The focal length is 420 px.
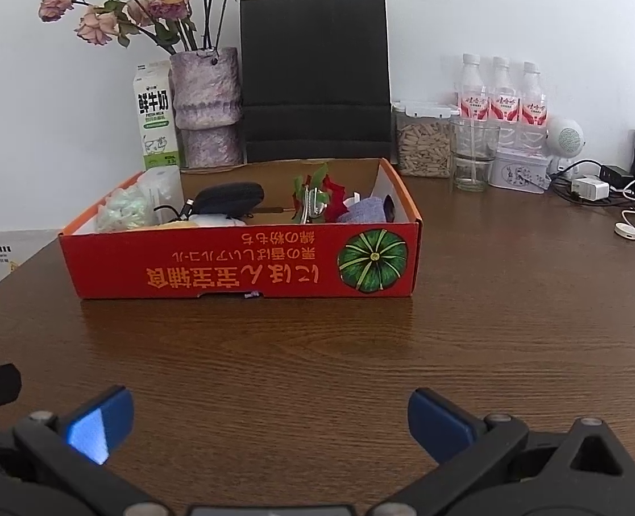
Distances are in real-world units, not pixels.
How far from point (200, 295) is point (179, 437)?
166 millimetres

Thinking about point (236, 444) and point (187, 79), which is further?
point (187, 79)

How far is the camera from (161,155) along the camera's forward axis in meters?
0.786

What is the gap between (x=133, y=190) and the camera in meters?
0.419

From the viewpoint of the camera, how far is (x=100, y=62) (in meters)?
0.805

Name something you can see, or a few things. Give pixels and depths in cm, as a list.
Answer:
- black case [228,197]: 42.6 cm
- lilac cloth [365,209]: 41.3 cm
- jar [422,141]: 70.2 cm
- red-and-green ornament [316,192]: 40.4 cm
- red cardboard box [243,260]: 35.4 cm

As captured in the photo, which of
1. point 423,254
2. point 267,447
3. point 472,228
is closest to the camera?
point 267,447

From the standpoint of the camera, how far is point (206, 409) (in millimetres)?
256

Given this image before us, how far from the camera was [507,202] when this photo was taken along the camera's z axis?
2.020 feet

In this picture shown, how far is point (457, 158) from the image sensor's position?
2.158ft

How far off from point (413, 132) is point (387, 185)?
0.855 feet

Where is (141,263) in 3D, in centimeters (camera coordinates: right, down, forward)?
(-15.7, 0.4, 35.6)

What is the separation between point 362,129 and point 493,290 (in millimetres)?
415

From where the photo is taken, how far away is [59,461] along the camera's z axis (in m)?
0.059

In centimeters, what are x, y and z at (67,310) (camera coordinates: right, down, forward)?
(-24.6, 4.9, 36.4)

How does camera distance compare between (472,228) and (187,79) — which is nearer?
(472,228)

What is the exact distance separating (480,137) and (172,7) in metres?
0.541

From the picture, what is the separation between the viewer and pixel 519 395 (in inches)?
10.15
